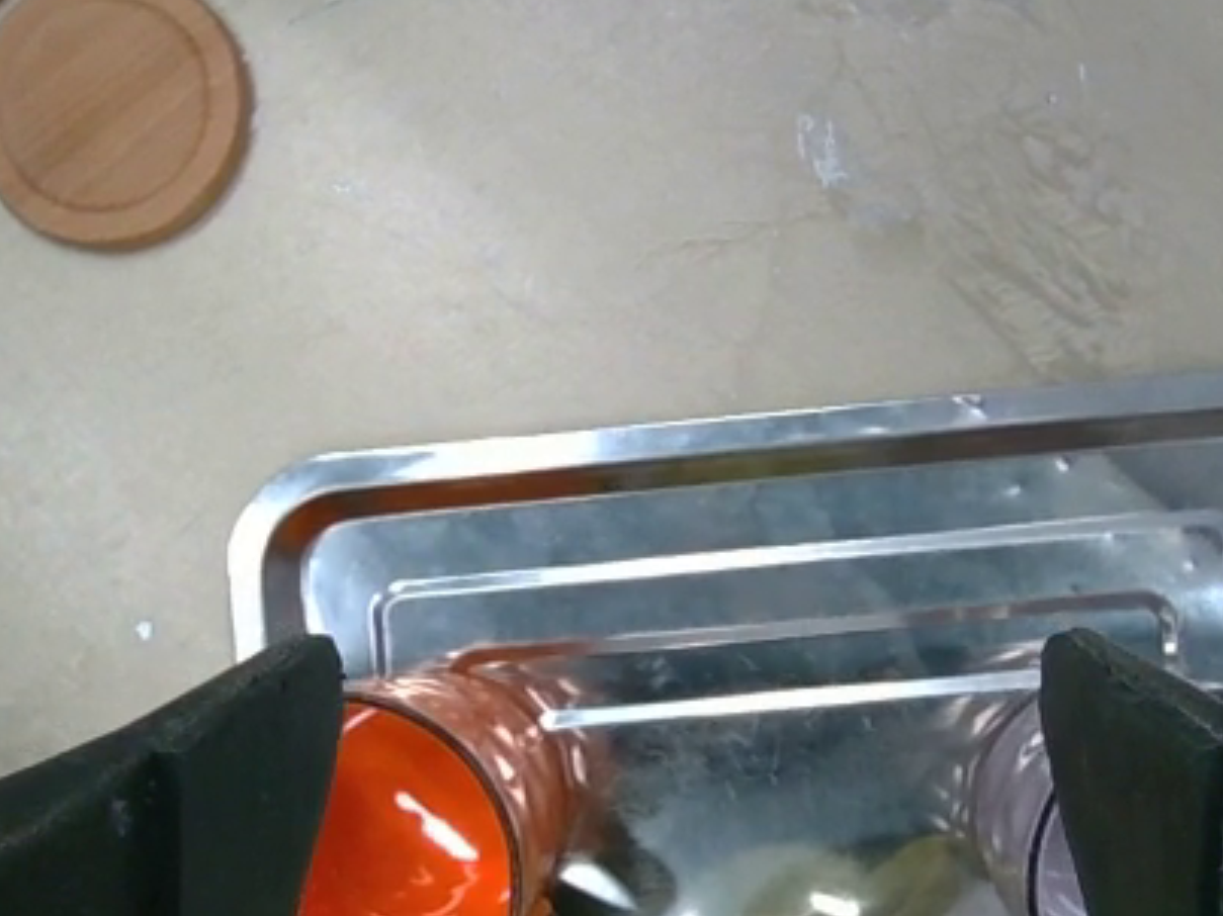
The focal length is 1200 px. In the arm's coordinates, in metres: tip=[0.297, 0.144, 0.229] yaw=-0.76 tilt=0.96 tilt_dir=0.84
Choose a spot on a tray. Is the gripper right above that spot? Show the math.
Tray: pixel (775, 599)
Where the gripper would land: (727, 620)
Error right in the picture ≈ 0.015 m
Error up in the picture ≈ 0.006 m
Picture right, in the arm's axes = (cos(yaw), sin(yaw)) = (cos(-0.76), sin(-0.76)) = (0.725, -0.689)
Picture up, in the arm's axes = (-sin(yaw), cos(yaw)) = (0.689, 0.725)
Move = error right × picture right + error up × picture up = 0.015 × (0.725, -0.689) + 0.006 × (0.689, 0.725) = (0.015, -0.006) m
Goal = tip + move = (0.297, 0.144) + (0.015, -0.006) = (0.312, 0.138) m
Length of the move = √(0.015² + (-0.006)²) = 0.016 m
Lined up (within 0.02 m)? 0.016 < 0.02, so yes
